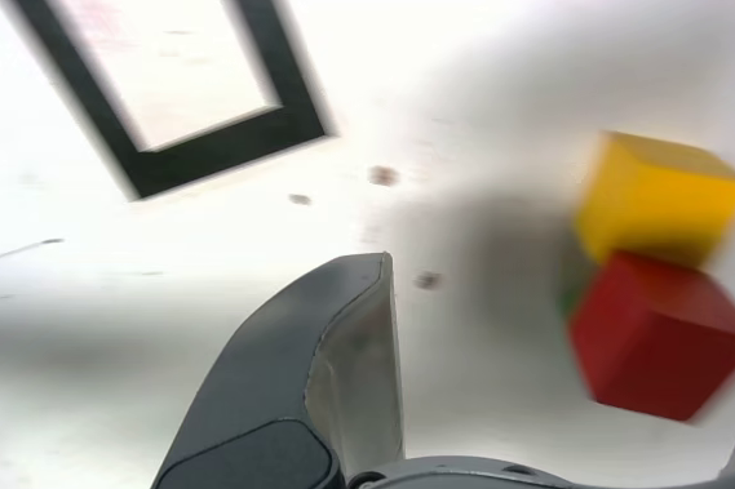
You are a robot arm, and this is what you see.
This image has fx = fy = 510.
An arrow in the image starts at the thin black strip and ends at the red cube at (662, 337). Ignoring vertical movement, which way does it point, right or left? right
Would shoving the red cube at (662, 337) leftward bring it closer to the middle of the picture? yes
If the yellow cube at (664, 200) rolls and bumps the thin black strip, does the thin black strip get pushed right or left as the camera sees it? left
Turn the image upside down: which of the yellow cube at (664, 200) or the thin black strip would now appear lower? the thin black strip
